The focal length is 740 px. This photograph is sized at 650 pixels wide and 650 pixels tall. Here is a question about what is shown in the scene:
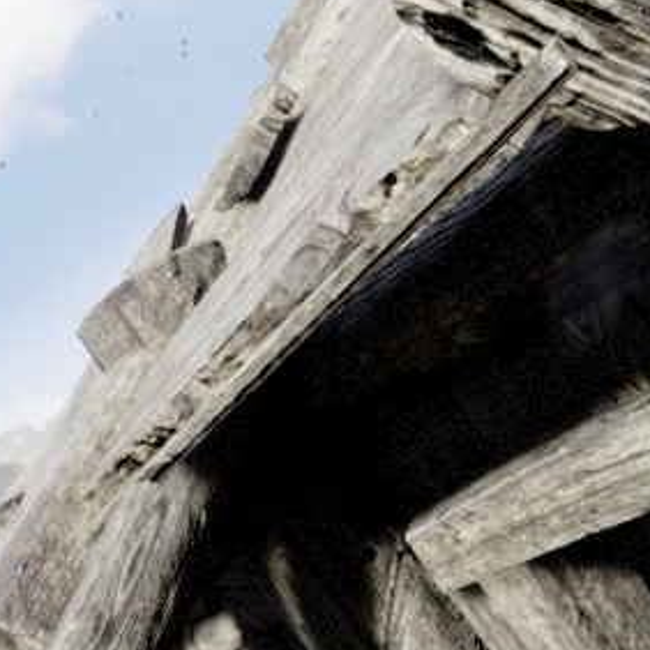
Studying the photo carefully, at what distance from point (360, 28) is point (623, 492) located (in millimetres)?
2135

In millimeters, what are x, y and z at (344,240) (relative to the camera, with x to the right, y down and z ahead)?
(37, -148, 1276)

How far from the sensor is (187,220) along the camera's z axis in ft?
20.4

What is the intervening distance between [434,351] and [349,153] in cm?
74

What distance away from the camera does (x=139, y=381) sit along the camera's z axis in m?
2.51

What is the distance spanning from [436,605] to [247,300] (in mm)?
1472

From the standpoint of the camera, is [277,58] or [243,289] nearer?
[243,289]

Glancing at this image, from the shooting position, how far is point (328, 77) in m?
3.14

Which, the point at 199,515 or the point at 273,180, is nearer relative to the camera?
the point at 199,515

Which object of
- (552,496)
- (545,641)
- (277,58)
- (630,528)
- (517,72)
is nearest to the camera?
(517,72)

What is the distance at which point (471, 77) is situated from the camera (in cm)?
100

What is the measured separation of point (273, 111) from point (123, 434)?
1494 mm

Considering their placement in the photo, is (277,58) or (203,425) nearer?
(203,425)

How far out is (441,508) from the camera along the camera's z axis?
241 cm

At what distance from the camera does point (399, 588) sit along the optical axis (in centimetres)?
257

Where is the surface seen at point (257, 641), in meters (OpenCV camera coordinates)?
(-0.21, 1.17, 3.22)

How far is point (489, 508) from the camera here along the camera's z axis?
220 cm

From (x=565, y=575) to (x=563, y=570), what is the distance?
0.01 metres

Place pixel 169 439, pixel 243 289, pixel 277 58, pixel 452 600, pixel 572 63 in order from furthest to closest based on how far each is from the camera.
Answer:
pixel 277 58 > pixel 452 600 > pixel 169 439 > pixel 243 289 > pixel 572 63

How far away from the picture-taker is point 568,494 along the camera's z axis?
199 centimetres

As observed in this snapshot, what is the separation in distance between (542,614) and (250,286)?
4.64ft

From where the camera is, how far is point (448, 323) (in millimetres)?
1971

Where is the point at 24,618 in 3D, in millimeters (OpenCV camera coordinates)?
(-668, 657, 2087)
